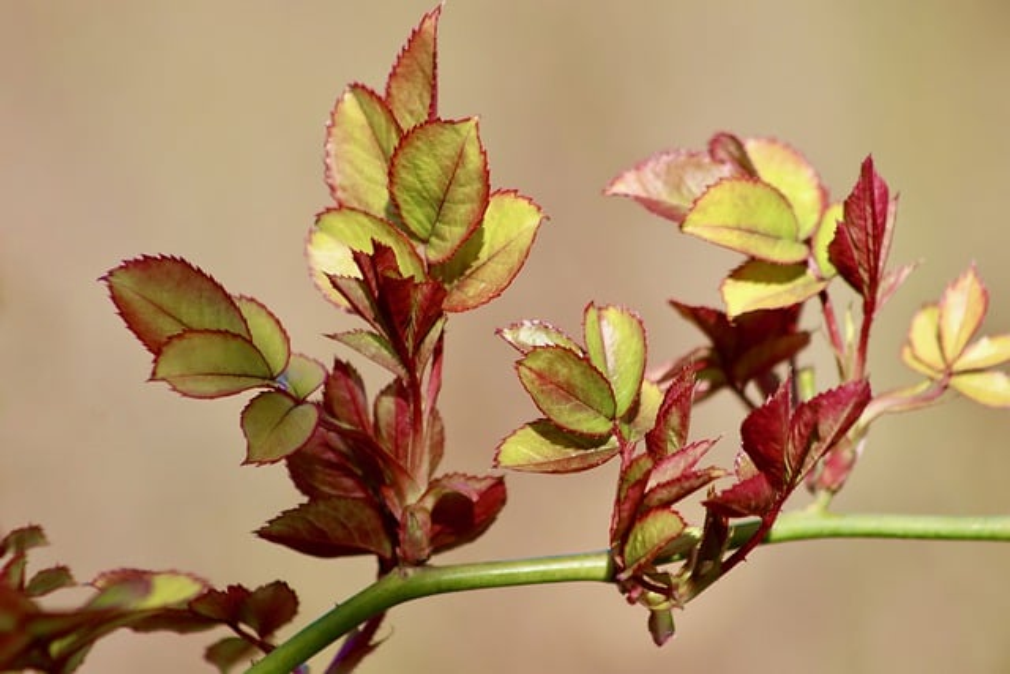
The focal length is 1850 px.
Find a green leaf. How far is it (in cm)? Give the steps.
Position in the image: (171, 300)
Edges: (101, 278), (242, 318)
Apparent size = √((242 - 101)² + (318 - 278)²) = 147 px
Physical size ≈ 2.1 cm
Depth = focal length × physical size / apparent size = 1850 × 2.1 / 147 = 26.4 cm
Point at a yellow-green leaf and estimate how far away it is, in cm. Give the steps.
Position in the image: (441, 183)
Edges: (437, 261), (444, 120)
Apparent size = √((444 - 437)² + (261 - 120)²) = 141 px
Physical size ≈ 2.1 cm
Depth = focal length × physical size / apparent size = 1850 × 2.1 / 141 = 27.6 cm
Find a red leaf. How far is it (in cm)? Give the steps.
Position in the image: (864, 234)
Edges: (870, 311), (871, 157)
Apparent size = √((871 - 870)² + (311 - 157)²) = 154 px
Physical size ≈ 2.6 cm
Depth = focal length × physical size / apparent size = 1850 × 2.6 / 154 = 31.2 cm
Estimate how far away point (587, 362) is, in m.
0.285
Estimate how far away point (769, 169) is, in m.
0.341
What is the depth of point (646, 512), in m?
0.275
